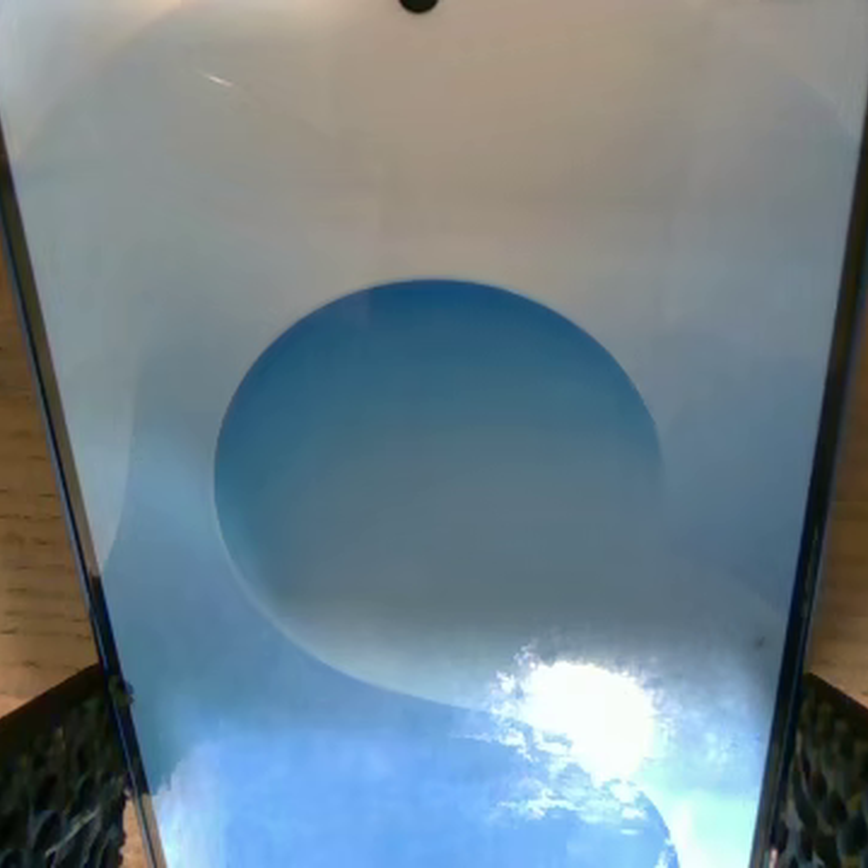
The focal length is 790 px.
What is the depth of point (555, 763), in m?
0.093
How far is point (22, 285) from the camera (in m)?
0.078
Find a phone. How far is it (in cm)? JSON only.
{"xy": [437, 244], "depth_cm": 7.4}
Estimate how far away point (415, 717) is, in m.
0.091
